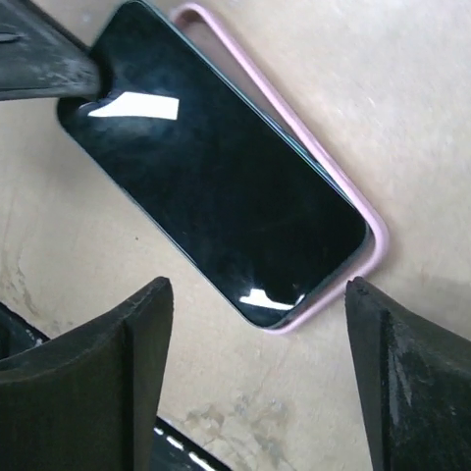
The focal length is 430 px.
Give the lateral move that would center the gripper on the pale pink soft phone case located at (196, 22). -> Left: 31 mm.
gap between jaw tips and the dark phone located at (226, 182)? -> 55 mm.
